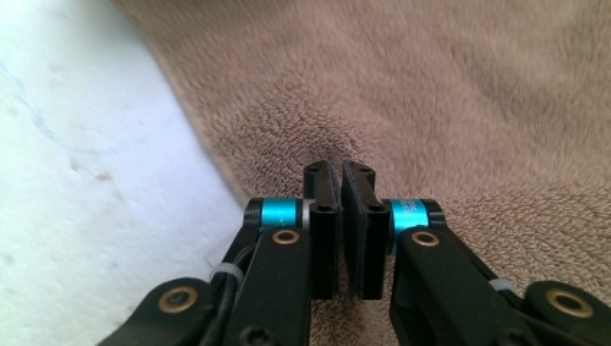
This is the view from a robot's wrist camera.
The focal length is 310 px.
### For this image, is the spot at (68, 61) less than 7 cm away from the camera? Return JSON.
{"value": false}

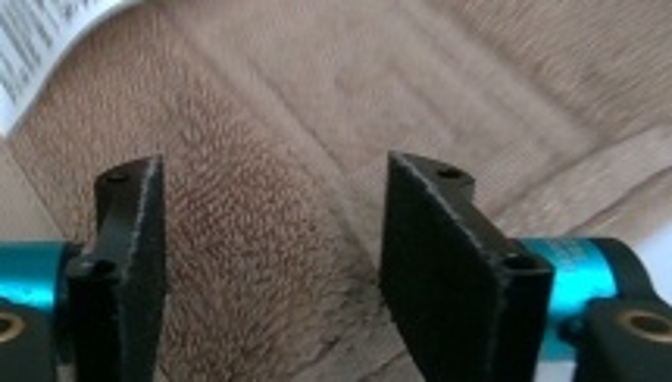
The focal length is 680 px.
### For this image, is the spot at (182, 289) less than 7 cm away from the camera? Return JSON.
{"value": false}

